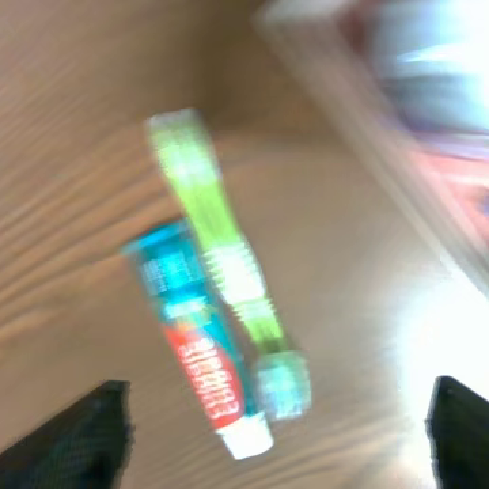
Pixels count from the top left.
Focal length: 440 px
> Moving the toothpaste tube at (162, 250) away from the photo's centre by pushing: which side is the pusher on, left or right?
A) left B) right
B
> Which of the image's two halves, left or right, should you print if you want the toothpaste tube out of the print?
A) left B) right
B
